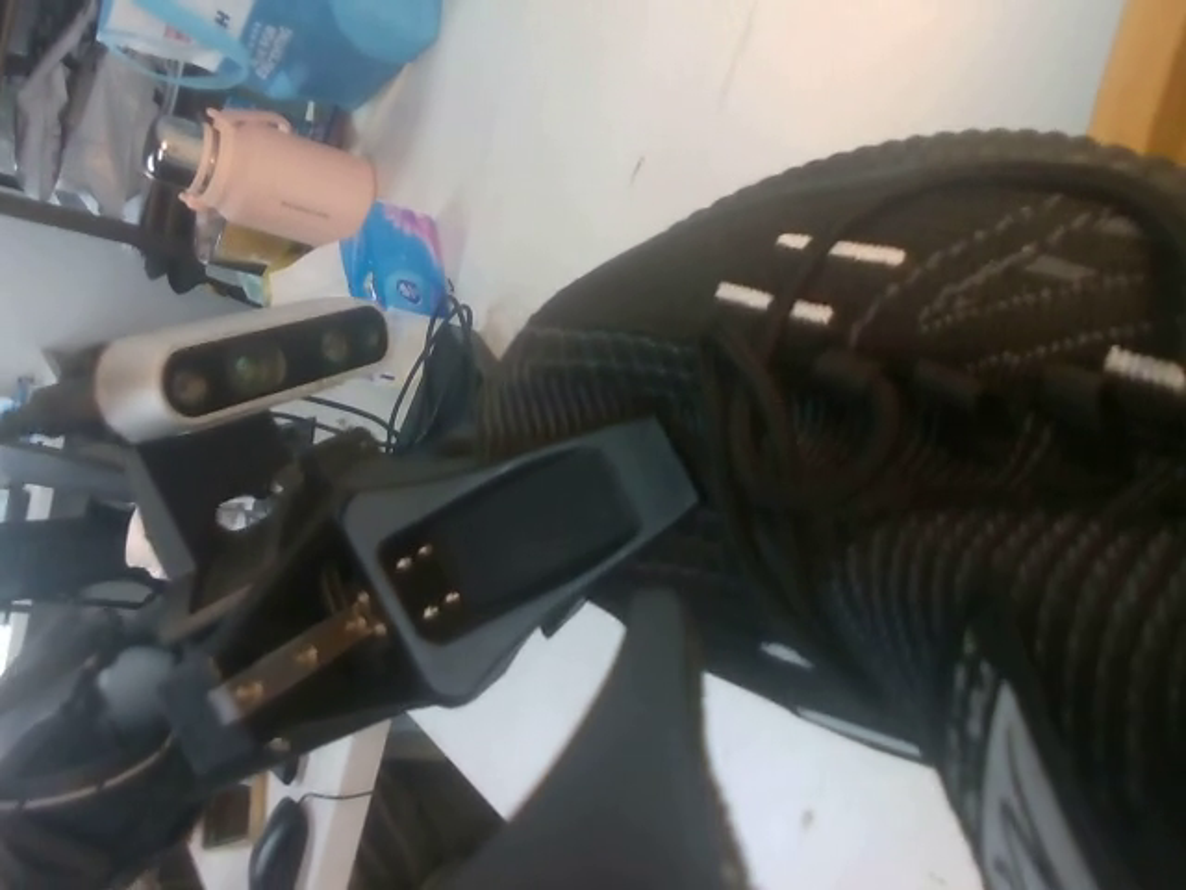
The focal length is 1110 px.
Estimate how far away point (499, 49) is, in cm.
91.9
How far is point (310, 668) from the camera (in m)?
0.231
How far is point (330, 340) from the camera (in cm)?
30.8
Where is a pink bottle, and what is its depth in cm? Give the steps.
Position in the image: (290, 186)
Endpoints: (243, 224), (280, 115)
Apparent span = sqrt((280 - 243)^2 + (224 - 115)^2) = 115 px
Real span ≈ 11.9 cm
Depth = focal length * real span / apparent span = 1110 * 11.9 / 115 = 114.9 cm
